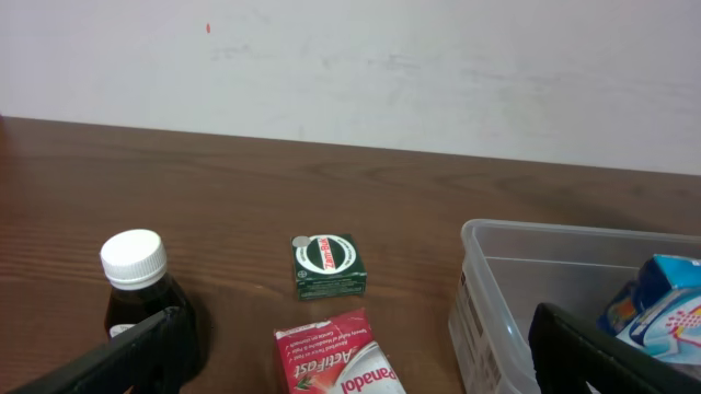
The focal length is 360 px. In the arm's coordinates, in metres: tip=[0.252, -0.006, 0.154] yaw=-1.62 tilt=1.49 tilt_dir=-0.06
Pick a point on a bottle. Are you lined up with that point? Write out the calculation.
Bottle: at (147, 291)
Spot straight below the gripper: below the image
Offset right in the image ≈ -0.107 m
Offset up in the image ≈ 0.081 m
Image right, in the arm's axes = (cos(yaw), sin(yaw)) = (cos(-1.62), sin(-1.62)) = (-0.049, -0.999)
Image up, in the arm's axes = (-sin(yaw), cos(yaw)) = (0.999, -0.049)
Move = offset right × image right + offset up × image up = -0.107 × (-0.049, -0.999) + 0.081 × (0.999, -0.049) = (0.086, 0.103) m
New position = tip + move = (0.252, -0.006) + (0.086, 0.103) = (0.338, 0.097) m
Distance to move = √(0.086² + 0.103²) = 0.134 m
Lined up (within 0.02 m)? 0.134 ≥ 0.02, so no
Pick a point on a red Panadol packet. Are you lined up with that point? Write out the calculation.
Red Panadol packet: at (334, 362)
Spot straight below the gripper: below the image
Offset right in the image ≈ 0.004 m
Offset up in the image ≈ 0.079 m
Image right, in the arm's axes = (cos(yaw), sin(yaw)) = (cos(-1.62), sin(-1.62)) = (-0.049, -0.999)
Image up, in the arm's axes = (-sin(yaw), cos(yaw)) = (0.999, -0.049)
Move = offset right × image right + offset up × image up = 0.004 × (-0.049, -0.999) + 0.079 × (0.999, -0.049) = (0.079, -0.008) m
New position = tip + move = (0.252, -0.006) + (0.079, -0.008) = (0.331, -0.014) m
Distance to move = √(0.079² + (-0.008)²) = 0.079 m
Lined up (within 0.02 m)? 0.079 ≥ 0.02, so no
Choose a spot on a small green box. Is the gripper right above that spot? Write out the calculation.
Small green box: at (330, 268)
Spot straight below the gripper: below the image
Offset right in the image ≈ -0.003 m
Offset up in the image ≈ 0.179 m
Image right, in the arm's axes = (cos(yaw), sin(yaw)) = (cos(-1.62), sin(-1.62)) = (-0.049, -0.999)
Image up, in the arm's axes = (-sin(yaw), cos(yaw)) = (0.999, -0.049)
Move = offset right × image right + offset up × image up = -0.003 × (-0.049, -0.999) + 0.179 × (0.999, -0.049) = (0.179, -0.006) m
New position = tip + move = (0.252, -0.006) + (0.179, -0.006) = (0.431, -0.012) m
Distance to move = √(0.179² + (-0.006)²) = 0.179 m
Lined up (within 0.02 m)? 0.179 ≥ 0.02, so no
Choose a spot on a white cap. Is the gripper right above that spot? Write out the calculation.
White cap: at (133, 253)
Spot straight below the gripper: below the image
Offset right in the image ≈ -0.114 m
Offset up in the image ≈ 0.086 m
Image right, in the arm's axes = (cos(yaw), sin(yaw)) = (cos(-1.62), sin(-1.62)) = (-0.049, -0.999)
Image up, in the arm's axes = (-sin(yaw), cos(yaw)) = (0.999, -0.049)
Move = offset right × image right + offset up × image up = -0.114 × (-0.049, -0.999) + 0.086 × (0.999, -0.049) = (0.091, 0.110) m
New position = tip + move = (0.252, -0.006) + (0.091, 0.110) = (0.343, 0.104) m
Distance to move = √(0.091² + 0.110²) = 0.143 m
Lined up (within 0.02 m)? 0.143 ≥ 0.02, so no
